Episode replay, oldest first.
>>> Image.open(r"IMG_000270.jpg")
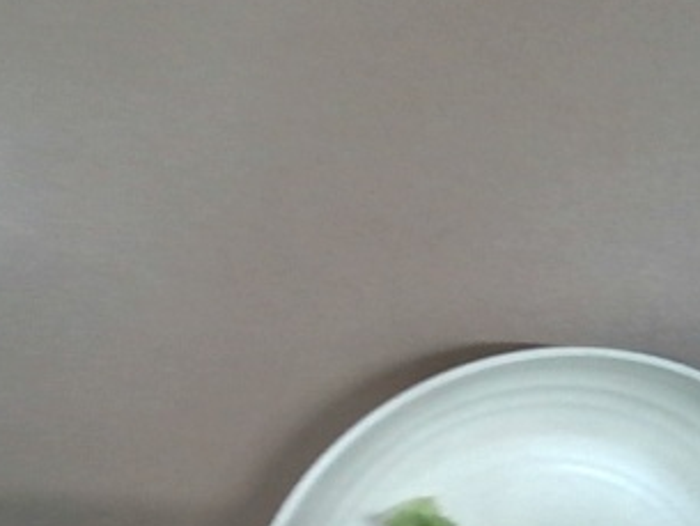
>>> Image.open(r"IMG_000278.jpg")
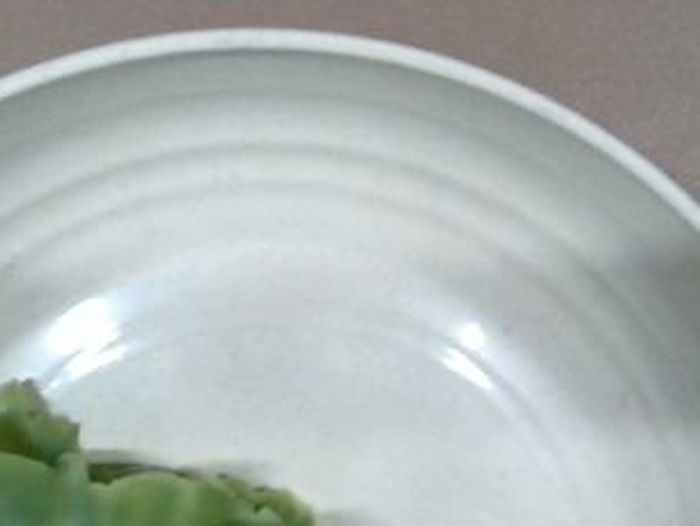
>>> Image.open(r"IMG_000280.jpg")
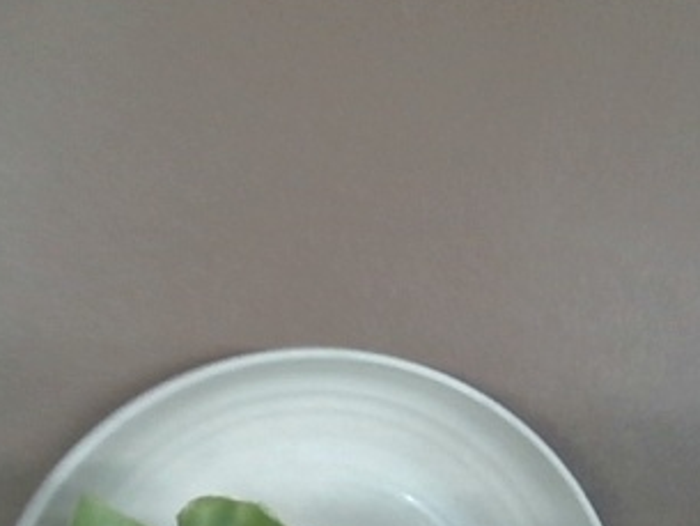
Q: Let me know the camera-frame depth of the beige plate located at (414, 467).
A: 282 millimeters
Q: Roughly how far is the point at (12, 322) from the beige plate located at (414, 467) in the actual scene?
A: 137 millimeters
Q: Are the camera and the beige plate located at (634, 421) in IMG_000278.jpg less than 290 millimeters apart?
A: yes
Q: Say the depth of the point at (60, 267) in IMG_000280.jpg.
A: 289 millimeters
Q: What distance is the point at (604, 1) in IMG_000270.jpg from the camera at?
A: 284 millimeters
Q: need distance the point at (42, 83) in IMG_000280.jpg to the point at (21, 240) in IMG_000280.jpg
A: 50 millimeters
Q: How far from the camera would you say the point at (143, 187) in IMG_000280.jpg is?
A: 294 millimeters
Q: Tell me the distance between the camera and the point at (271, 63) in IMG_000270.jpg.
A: 280 millimeters
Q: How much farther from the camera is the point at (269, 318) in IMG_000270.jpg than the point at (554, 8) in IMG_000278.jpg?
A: 116 millimeters
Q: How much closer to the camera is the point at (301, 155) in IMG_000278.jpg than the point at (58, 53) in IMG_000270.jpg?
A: 132 millimeters
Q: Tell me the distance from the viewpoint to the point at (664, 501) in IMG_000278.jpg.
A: 150 millimeters
